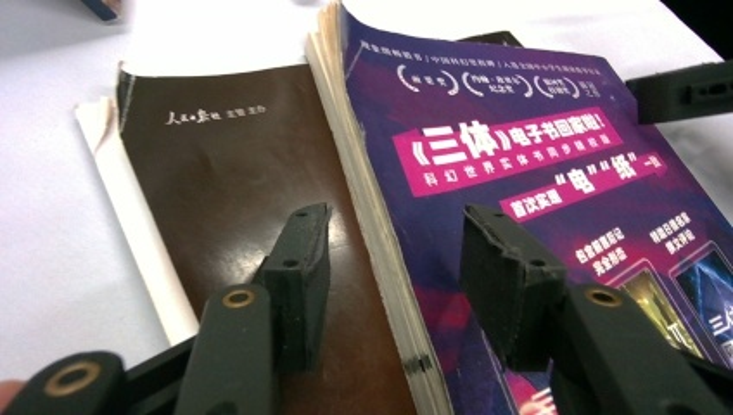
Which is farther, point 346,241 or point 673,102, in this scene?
point 673,102

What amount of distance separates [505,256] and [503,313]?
1.2cm

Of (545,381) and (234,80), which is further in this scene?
(234,80)

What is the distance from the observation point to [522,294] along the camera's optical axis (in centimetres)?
6.8

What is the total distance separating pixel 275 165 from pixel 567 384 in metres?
0.098

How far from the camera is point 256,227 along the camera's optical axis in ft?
0.361

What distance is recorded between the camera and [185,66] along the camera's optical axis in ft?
0.450

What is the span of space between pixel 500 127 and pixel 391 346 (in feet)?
0.344

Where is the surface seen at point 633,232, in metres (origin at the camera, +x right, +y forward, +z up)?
(0.114, 0.159, -0.011)

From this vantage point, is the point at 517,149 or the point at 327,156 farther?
the point at 517,149

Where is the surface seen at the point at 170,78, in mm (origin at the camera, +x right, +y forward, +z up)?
(-65, 124, 43)

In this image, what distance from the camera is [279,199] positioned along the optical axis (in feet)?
0.384

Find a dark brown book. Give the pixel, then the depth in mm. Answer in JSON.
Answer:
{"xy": [234, 173], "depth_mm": 116}

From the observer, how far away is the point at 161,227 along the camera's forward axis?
0.330ft

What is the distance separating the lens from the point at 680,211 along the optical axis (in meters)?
0.176

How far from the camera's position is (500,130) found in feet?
0.524

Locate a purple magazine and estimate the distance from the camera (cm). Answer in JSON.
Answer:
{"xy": [535, 156], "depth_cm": 16.0}

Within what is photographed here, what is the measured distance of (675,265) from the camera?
15.8cm

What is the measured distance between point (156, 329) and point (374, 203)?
7.0 cm
